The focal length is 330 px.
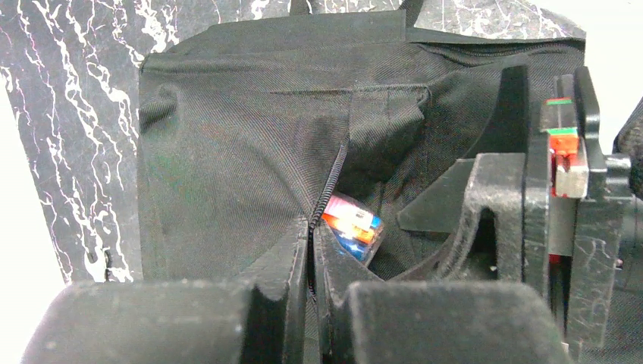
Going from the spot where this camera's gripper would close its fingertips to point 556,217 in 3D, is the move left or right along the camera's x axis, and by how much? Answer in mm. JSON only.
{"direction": "right", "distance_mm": 76}

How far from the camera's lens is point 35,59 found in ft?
1.460

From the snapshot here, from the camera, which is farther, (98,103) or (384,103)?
(98,103)

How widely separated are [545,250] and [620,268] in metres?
0.054

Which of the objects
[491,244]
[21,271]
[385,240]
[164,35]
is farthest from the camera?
[21,271]

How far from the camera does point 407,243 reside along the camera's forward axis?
0.233m

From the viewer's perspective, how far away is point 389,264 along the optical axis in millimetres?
231

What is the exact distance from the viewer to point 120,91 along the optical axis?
1.326 feet

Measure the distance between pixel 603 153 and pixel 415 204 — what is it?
0.137 meters

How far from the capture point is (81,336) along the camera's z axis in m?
0.030

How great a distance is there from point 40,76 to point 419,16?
1.618 ft

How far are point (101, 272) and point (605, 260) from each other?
482 millimetres

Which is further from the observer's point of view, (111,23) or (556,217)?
(111,23)

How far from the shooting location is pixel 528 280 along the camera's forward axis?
8.1cm

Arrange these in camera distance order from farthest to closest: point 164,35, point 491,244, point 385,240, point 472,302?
point 164,35
point 385,240
point 491,244
point 472,302

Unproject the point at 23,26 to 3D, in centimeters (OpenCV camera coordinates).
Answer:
(-40.6, -22.0, 45.1)

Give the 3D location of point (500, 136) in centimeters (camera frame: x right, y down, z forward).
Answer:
(9.2, -2.4, 16.1)

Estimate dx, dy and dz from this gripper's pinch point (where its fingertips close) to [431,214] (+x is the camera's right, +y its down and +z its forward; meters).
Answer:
(0.081, 0.002, 0.072)

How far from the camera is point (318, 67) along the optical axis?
9.19 inches

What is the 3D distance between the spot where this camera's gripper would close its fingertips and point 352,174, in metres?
0.069

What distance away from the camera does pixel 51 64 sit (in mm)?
436

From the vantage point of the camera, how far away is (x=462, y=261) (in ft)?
0.295

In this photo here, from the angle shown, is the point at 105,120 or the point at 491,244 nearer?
the point at 491,244

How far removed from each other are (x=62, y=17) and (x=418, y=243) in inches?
20.76

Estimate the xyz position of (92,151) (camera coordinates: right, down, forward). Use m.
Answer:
(-0.286, -0.044, 0.417)

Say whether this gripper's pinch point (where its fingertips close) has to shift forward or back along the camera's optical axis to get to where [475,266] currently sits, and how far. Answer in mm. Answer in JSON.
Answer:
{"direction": "back", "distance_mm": 54}

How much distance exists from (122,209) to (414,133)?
1.209ft
